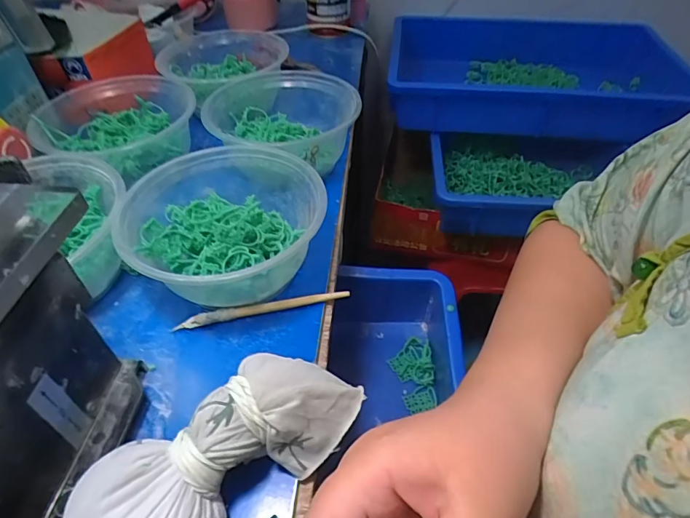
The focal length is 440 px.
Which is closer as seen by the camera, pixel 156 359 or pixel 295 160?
pixel 156 359

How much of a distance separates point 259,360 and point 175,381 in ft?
0.232

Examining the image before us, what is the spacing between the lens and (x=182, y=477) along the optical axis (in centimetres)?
19.5

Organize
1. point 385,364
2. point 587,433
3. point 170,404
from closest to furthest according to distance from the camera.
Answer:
1. point 587,433
2. point 170,404
3. point 385,364

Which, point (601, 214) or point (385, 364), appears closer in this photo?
point (601, 214)

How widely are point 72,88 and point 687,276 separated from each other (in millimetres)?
524

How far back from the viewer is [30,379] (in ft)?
0.614

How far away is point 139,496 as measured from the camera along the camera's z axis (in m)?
0.186

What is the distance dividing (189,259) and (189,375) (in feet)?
0.253

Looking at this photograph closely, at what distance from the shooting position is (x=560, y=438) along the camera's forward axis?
0.626 ft

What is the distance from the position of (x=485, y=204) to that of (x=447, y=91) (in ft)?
0.532

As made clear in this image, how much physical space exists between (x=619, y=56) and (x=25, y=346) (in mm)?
916

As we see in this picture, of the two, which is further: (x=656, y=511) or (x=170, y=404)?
(x=170, y=404)

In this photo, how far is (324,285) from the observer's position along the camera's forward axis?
0.325 m

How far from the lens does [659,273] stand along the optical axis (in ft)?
0.633

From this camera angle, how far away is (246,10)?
2.066 ft

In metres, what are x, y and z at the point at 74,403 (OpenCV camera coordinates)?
(-0.136, 0.073, 0.222)

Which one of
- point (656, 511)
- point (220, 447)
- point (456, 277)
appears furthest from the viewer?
point (456, 277)

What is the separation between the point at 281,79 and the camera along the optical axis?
430mm

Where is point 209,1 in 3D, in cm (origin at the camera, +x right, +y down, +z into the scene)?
(-20.8, -39.5, 67.5)

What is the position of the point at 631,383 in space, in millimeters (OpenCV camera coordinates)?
(114, 49, 175)

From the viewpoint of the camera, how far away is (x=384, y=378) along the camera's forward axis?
0.420 meters

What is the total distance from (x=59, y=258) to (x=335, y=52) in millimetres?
498
